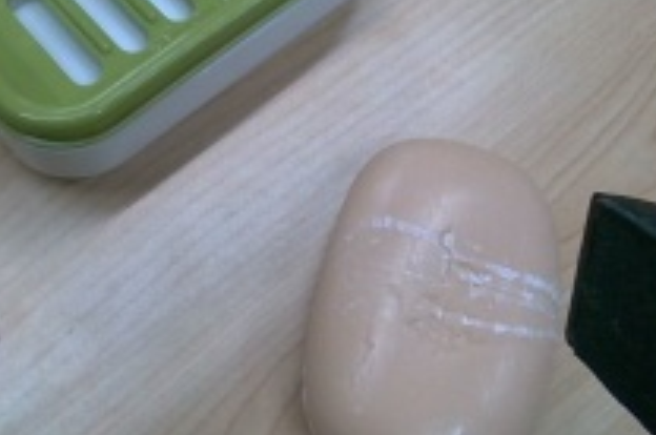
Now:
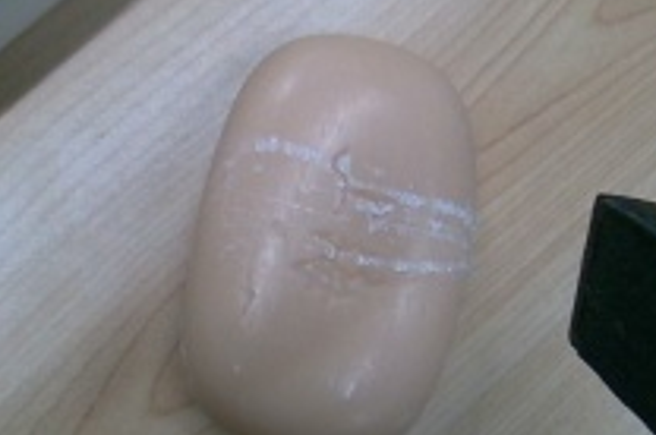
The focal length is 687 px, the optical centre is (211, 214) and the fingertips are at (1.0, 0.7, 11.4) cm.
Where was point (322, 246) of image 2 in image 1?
[431, 307]
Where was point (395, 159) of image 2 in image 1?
[492, 238]
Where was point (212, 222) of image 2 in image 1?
[335, 284]
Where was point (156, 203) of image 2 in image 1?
[276, 274]
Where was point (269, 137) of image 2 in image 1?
[384, 216]
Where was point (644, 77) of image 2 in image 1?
out of view
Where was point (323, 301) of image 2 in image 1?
[432, 354]
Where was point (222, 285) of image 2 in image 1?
[345, 336]
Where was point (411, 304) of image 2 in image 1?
[509, 362]
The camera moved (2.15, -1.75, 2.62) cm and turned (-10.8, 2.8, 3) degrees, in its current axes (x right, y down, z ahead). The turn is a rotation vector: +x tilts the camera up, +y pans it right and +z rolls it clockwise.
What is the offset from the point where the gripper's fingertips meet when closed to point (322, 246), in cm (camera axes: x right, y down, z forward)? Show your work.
In image 1: (431, 307)
Lens distortion: small
Corrected for the turn = (431, 307) rotated by (10.8, -2.8, -3) degrees = (394, 166)
Disparity in y = 166 - 246 = -80 px
Pixels from centre = 166 - 214 = -48 px
Depth = (focal length · move down - pixels from centre · move ahead) / disparity = (687 · (-1.75) - (-48) · 2.62) / (-80) = (-1202.25 - (-125.76)) / (-80) = -1076.49 / (-80) = 13.5 cm
Right of the camera = (x - centre x) · depth / focal length = (322 - 211) · 13.5 / 687 = 2.2 cm
Down from the camera = (y - centre y) · depth / focal length = (246 - 214) · 13.5 / 687 = 0.6 cm
Offset = (right, down, depth) - fingertips = (2.2, 0.6, 13.5) - (1.0, 0.7, 11.4) = (1.2, -0.1, 2.1) cm
Is that point where the fingertips would close? no
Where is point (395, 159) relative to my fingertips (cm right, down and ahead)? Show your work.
In image 1: (492, 238)
Lens distortion: small
Corrected for the turn = (492, 238) rotated by (10.8, -2.8, -3) degrees = (454, 95)
Disparity in y = 95 - 159 = -64 px
Pixels from centre = 95 - 214 = -119 px
Depth = (focal length · move down - pixels from centre · move ahead) / disparity = (687 · (-1.75) - (-119) · 2.62) / (-64) = (-1202.25 - (-311.78)) / (-64) = -890.47 / (-64) = 13.9 cm
Right of the camera = (x - centre x) · depth / focal length = (395 - 211) · 13.9 / 687 = 3.7 cm
Down from the camera = (y - centre y) · depth / focal length = (159 - 214) · 13.9 / 687 = -1.1 cm
Offset = (right, down, depth) - fingertips = (3.7, -1.1, 13.9) - (1.0, 0.7, 11.4) = (2.7, -1.8, 2.5) cm
Is that point where the fingertips would close? no
